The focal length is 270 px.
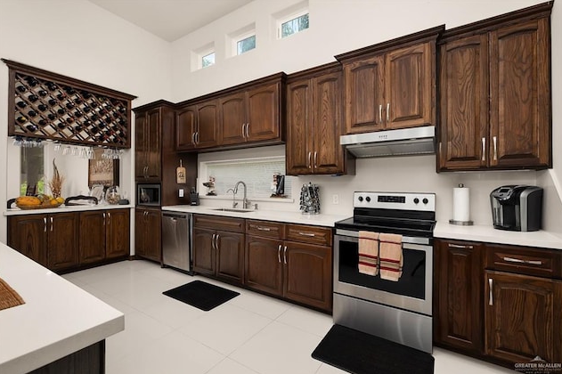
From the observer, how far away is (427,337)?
6.79ft

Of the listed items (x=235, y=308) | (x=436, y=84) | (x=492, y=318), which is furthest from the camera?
(x=235, y=308)

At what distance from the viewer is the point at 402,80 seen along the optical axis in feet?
7.96

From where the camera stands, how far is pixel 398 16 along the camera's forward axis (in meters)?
2.89

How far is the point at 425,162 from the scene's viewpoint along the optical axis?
2.68m

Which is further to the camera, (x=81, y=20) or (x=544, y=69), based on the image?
(x=81, y=20)

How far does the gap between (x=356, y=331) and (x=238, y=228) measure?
64.8 inches

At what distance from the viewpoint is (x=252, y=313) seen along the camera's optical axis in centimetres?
269

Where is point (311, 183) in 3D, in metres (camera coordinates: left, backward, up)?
(-0.38, -3.38, 0.04)

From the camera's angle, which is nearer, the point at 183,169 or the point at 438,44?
the point at 438,44

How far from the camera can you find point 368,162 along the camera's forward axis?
3.00 m

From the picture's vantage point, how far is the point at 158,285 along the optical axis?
11.1ft

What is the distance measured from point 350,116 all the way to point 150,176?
3.21m

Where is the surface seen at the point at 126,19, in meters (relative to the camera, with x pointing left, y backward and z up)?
(2.54, -4.45, 2.75)

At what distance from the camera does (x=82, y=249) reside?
12.6 ft

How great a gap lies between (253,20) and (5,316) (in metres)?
4.34

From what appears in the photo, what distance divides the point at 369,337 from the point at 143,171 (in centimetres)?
393

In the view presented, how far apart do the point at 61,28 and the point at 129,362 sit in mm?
4414

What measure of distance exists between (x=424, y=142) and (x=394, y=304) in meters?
1.42

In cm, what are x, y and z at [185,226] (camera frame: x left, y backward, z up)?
(133, -379, -55)

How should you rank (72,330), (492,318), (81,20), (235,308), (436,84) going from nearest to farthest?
(72,330) → (492,318) → (436,84) → (235,308) → (81,20)

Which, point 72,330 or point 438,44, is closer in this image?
point 72,330

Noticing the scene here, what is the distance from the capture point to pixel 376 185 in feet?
9.64
